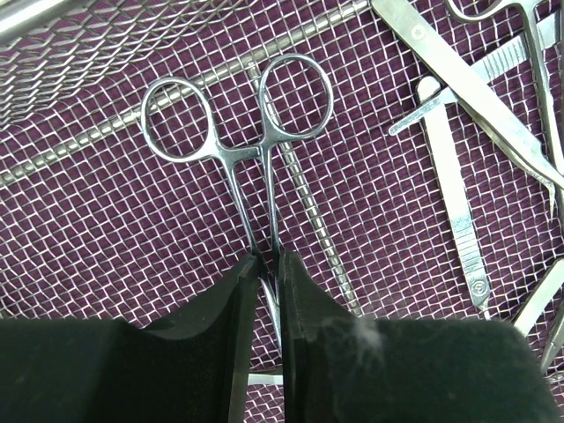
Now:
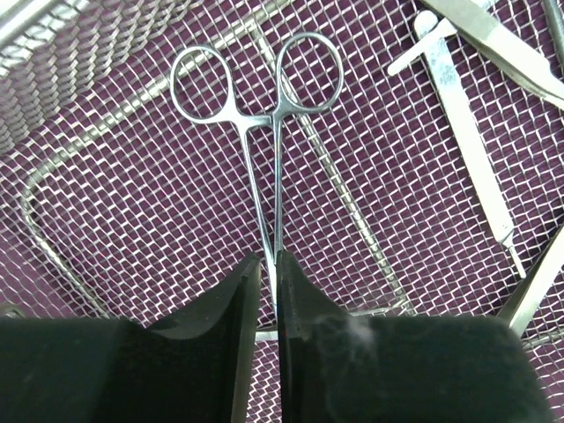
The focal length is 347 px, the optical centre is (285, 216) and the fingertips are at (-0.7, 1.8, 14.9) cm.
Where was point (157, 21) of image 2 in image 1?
[144, 47]
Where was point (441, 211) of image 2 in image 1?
[422, 270]
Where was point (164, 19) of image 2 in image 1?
[152, 45]
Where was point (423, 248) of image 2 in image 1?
[400, 306]
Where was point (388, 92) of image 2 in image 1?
[383, 150]
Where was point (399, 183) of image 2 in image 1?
[384, 240]
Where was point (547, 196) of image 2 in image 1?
[522, 264]
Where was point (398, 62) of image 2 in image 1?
[398, 123]
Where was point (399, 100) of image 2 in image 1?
[394, 159]
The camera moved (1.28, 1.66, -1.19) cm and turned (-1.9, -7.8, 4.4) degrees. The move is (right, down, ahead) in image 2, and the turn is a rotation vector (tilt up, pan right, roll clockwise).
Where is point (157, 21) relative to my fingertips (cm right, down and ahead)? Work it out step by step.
Same point in image 1: (144, 47)
Lens distortion: small
Without the rotation = (144, 47) rotated by (1.9, 7.8, -4.4) degrees = (182, 50)
Parallax in y = 50 - 21 = 29 px
Pixels from centre = 50 - 216 = -166 px
Depth = (focal length · move down - pixels from centre · move ahead) / parallax = (347 · 1.66 - (-166) · (-1.19)) / 29 = (576.02 - 197.54) / 29 = 378.48 / 29 = 13.1 cm
Right of the camera = (x - centre x) · depth / focal length = (157 - 285) · 13.1 / 347 = -4.8 cm
Down from the camera = (y - centre y) · depth / focal length = (21 - 216) · 13.1 / 347 = -7.4 cm
Offset = (right, down, depth) - fingertips = (-4.8, -7.4, 13.1) - (-0.7, 1.8, 14.9) = (-4.1, -9.2, -1.8) cm
Would the fingertips close on that exact spot? no
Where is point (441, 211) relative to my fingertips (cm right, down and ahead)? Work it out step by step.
Same point in image 1: (422, 270)
Lens distortion: small
Without the rotation = (422, 270) rotated by (1.9, 7.8, -4.4) degrees = (483, 248)
Parallax in x = 483 - 441 = 42 px
Pixels from centre = 483 - 285 = 198 px
Depth = (focal length · move right - pixels from centre · move ahead) / parallax = (347 · 1.28 - 198 · (-1.19)) / 42 = (444.16 - (-235.62)) / 42 = 679.78 / 42 = 16.2 cm
Right of the camera = (x - centre x) · depth / focal length = (441 - 285) · 16.2 / 347 = 7.3 cm
Down from the camera = (y - centre y) · depth / focal length = (211 - 216) · 16.2 / 347 = -0.2 cm
Offset = (right, down, depth) - fingertips = (7.3, -0.2, 16.2) - (-0.7, 1.8, 14.9) = (8.0, -2.0, 1.3) cm
Would the fingertips close on that exact spot? no
